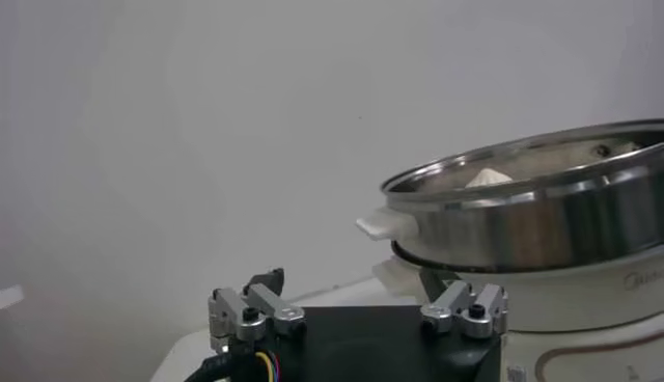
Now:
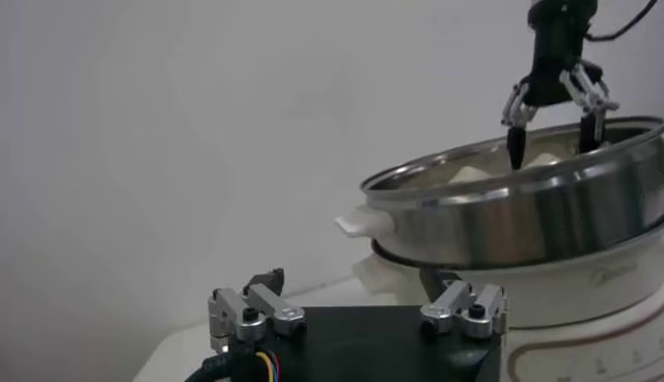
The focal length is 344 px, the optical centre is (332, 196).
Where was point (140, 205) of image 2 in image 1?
[161, 206]
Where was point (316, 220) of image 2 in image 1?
[333, 222]
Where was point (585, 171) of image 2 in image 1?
[614, 176]
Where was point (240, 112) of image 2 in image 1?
[258, 115]
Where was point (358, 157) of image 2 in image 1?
[374, 159]
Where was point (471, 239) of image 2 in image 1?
[496, 242]
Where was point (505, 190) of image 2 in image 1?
[531, 194]
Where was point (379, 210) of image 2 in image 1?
[402, 212]
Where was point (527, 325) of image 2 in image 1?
[553, 329]
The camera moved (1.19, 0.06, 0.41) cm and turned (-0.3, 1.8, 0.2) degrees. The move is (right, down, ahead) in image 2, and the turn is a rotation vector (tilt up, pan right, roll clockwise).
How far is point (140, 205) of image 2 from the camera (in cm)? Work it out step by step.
In image 1: (161, 206)
Lens distortion: small
With the camera's turn undone = (161, 206) rotated by (0.3, -1.8, -0.2) degrees = (147, 205)
Parallax in x = 147 − 140 = 7 px, too small to triangulate
Depth ≈ 62.8 cm
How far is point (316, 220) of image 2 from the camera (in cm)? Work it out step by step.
In image 1: (333, 222)
Lens distortion: small
With the camera's turn undone = (333, 222) rotated by (0.3, -1.8, -0.2) degrees = (322, 220)
Parallax in x = 322 − 316 = 6 px, too small to triangulate
Depth ≈ 69.6 cm
